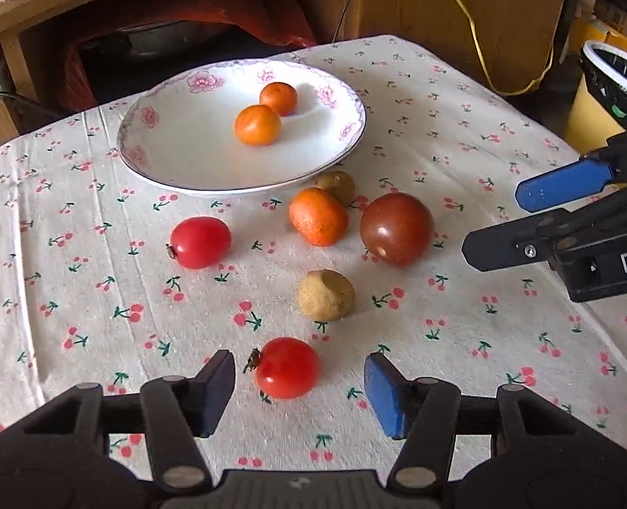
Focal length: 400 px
Question: Along the camera's depth axis, how much farther is the point at 186,79 than the point at 375,421 in cm? Just the number.
Answer: 14

Question: Along the camera's depth axis, how much farther is the point at 372,75 than the point at 464,220 in cm? Just the number.
Answer: 12

Question: Along the camera's depth axis, how much farther is the point at 443,81 than the point at 4,404 in cm? Just the number.
Answer: 22

Question: Does the point at 479,285 fall at a range of less than 9 cm from the camera?
Answer: no

